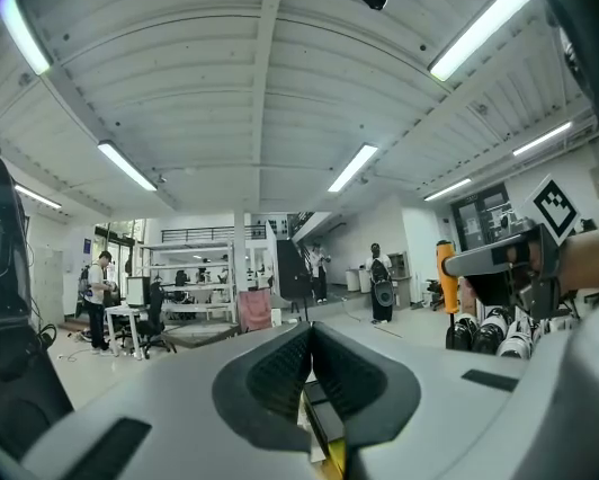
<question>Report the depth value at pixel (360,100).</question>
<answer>Approx. 1.552 metres</answer>
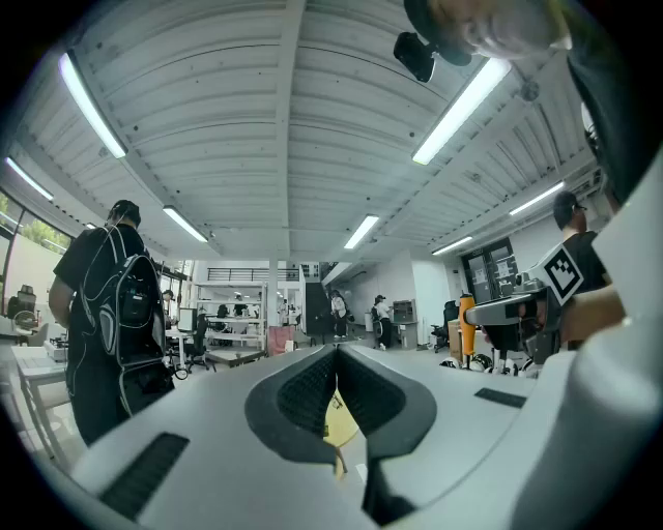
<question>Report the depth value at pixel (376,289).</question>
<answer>Approx. 5.710 metres</answer>
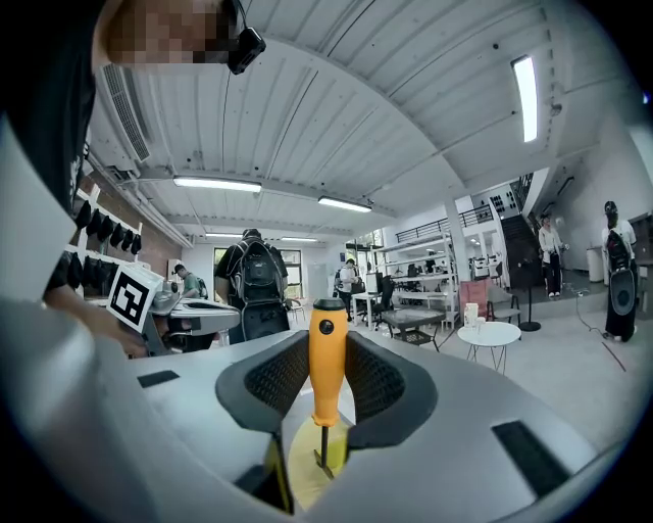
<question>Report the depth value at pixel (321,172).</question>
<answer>Approx. 2.444 metres</answer>
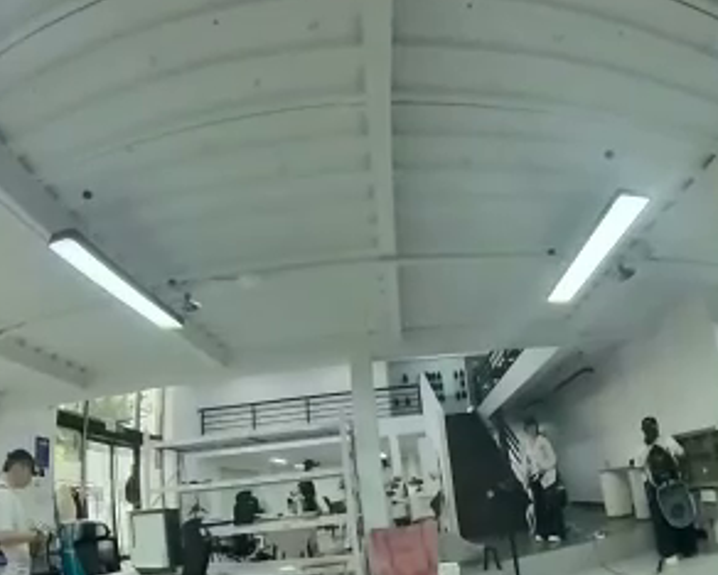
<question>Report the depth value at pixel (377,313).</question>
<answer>Approx. 3.810 metres</answer>
